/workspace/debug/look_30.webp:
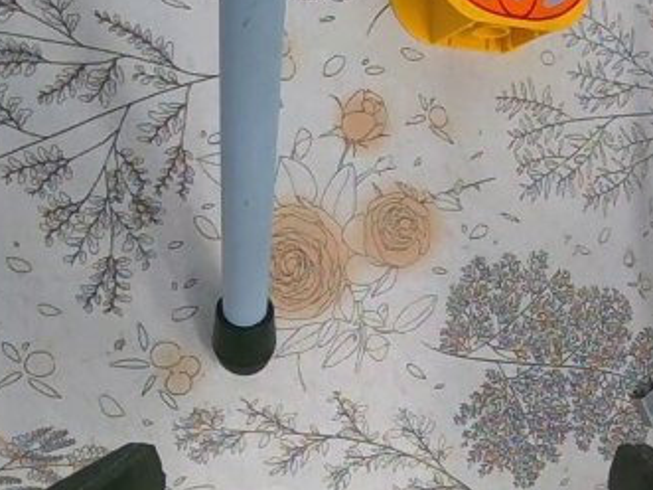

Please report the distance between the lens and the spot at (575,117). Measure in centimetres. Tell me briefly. Approximately 33.4 cm.
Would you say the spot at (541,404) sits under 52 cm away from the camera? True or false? True.
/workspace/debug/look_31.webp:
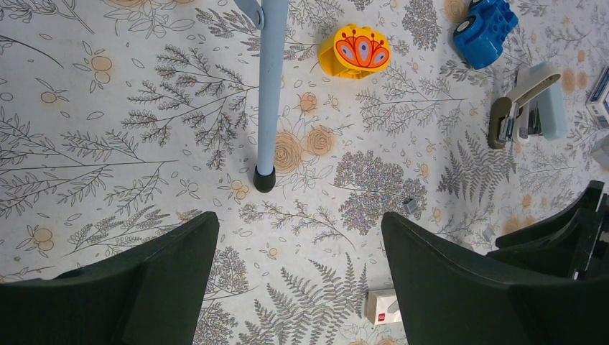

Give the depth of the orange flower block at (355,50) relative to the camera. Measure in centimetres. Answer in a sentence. It's roughly 28.4 cm from the lens.
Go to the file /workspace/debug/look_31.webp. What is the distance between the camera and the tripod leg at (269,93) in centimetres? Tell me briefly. Around 18.7 cm.
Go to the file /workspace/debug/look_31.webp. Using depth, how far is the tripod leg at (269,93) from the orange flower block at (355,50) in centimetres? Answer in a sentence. I'd say 13.6 cm.
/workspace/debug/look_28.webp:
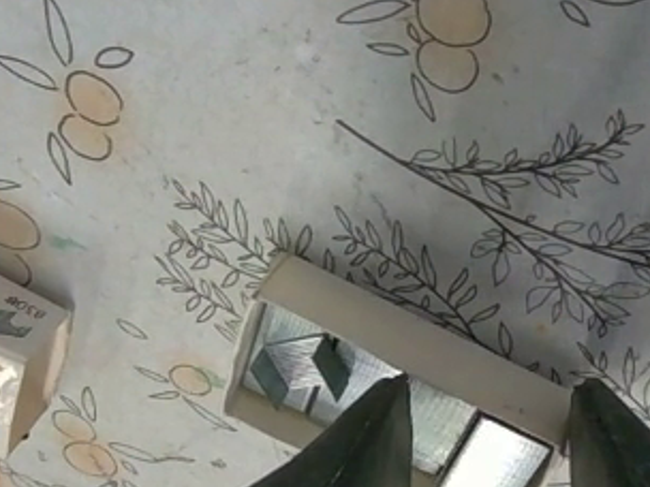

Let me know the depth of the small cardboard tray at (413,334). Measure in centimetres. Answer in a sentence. It's roughly 15.1 cm from the lens.
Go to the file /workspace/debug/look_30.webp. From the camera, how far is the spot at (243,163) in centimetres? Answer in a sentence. That's 20.3 cm.
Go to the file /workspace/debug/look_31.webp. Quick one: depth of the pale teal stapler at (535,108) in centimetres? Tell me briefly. Depth: 40.4 cm.
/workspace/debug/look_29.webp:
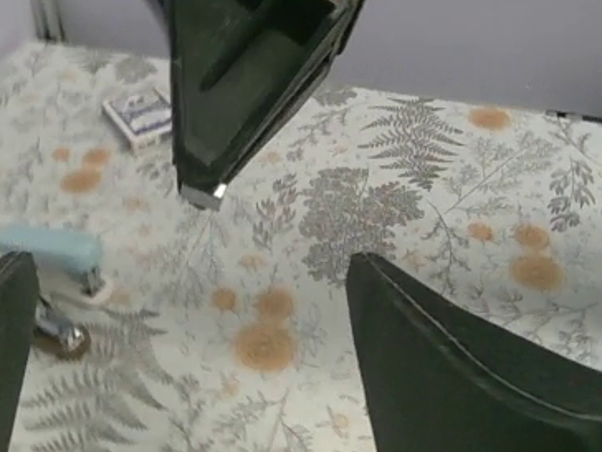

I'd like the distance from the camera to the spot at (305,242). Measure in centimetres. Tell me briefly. 60.2 cm.
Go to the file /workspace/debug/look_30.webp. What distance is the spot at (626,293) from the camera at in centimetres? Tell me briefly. 34.0 cm or so.
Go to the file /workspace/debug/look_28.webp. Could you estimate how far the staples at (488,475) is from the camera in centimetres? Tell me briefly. 15.4 cm, roughly.
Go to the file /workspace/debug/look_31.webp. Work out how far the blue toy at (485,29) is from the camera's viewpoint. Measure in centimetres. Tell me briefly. 34.8 cm, roughly.
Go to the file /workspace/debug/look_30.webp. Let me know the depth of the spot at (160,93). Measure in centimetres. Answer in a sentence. The camera is 27.4 cm from the spot at (160,93).
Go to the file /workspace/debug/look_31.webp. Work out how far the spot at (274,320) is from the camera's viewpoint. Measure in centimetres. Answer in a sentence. Its depth is about 29.5 cm.
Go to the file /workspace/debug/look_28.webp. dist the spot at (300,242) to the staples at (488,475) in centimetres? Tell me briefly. About 5.0 cm apart.
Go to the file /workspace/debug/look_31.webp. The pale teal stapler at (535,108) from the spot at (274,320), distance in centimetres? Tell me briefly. Straight line: 41.8 cm.
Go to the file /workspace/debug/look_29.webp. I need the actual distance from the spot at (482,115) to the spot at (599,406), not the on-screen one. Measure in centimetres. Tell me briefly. Just about 70.5 cm.
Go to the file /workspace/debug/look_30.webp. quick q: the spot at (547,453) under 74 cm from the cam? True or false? True.
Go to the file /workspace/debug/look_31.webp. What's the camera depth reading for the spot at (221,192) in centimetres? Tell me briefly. 26.9 cm, roughly.
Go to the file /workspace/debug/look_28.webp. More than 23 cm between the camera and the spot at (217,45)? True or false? False.
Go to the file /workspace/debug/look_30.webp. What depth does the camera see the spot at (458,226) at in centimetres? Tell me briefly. About 31.2 cm from the camera.
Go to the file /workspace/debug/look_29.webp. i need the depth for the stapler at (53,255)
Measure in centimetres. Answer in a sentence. I'd estimate 51.6 cm.
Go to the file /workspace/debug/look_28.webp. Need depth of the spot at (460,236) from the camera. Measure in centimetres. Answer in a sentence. It's roughly 14.3 cm from the lens.
